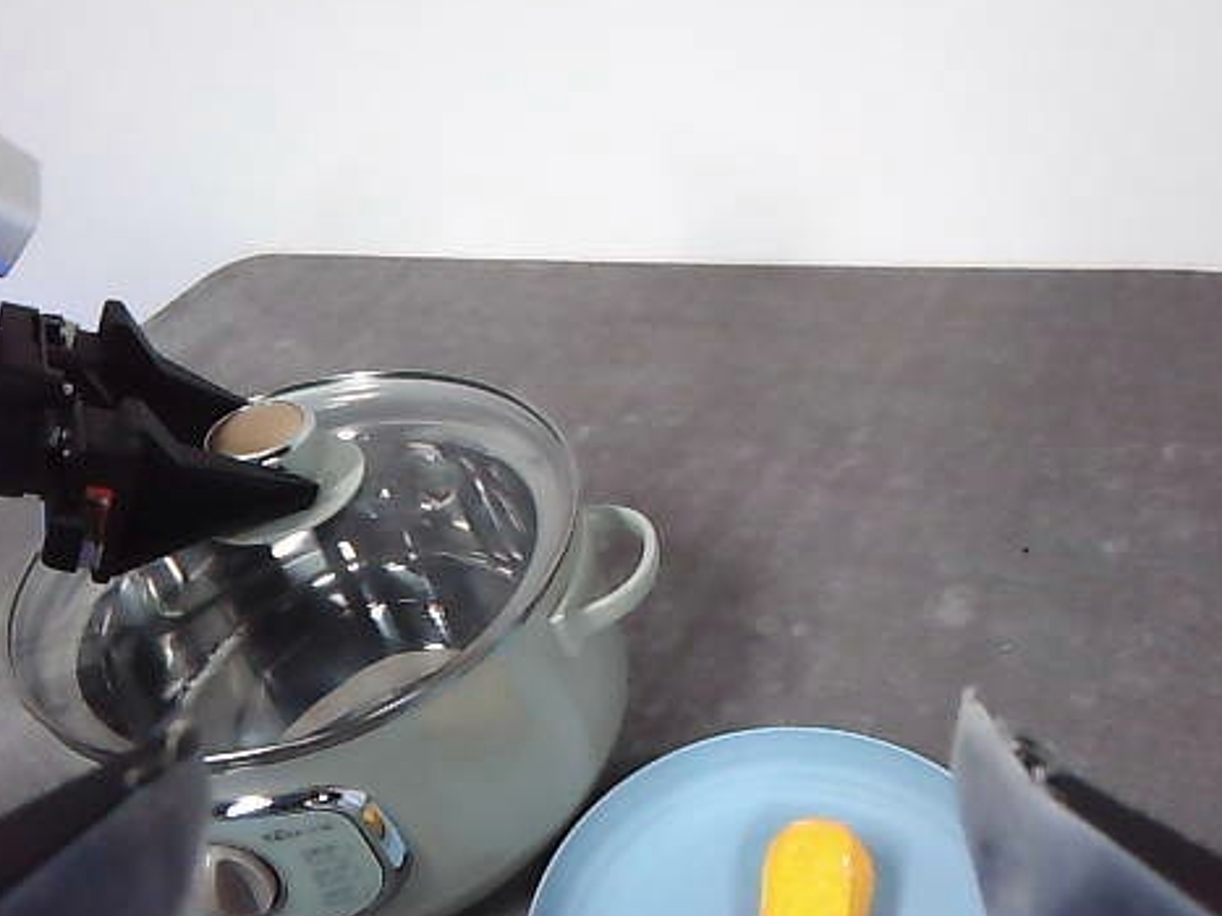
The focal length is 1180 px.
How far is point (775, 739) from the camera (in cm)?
50.8
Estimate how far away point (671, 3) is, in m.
0.781
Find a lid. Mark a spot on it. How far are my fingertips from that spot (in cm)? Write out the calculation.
Where the fingertips would meet: at (587, 755), depth ≈ 13.4 cm
Lid: at (273, 637), depth ≈ 57.3 cm
Forward = object depth - fingertip depth = 57.3 - 13.4 = 43.9 cm
Right of the fingertips ≈ -15.3 cm
Down from the fingertips ≈ 2.7 cm
Straight-line distance = √(forward² + right² + down²) = √(43.9² + (-15.3)² + 2.7²) = 46.6 cm
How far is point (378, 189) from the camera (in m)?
0.992
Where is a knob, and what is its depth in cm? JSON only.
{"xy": [239, 883], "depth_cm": 42.3}
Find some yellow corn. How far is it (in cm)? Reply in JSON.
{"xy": [820, 872], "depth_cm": 43.3}
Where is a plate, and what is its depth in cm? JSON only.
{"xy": [647, 904], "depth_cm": 47.9}
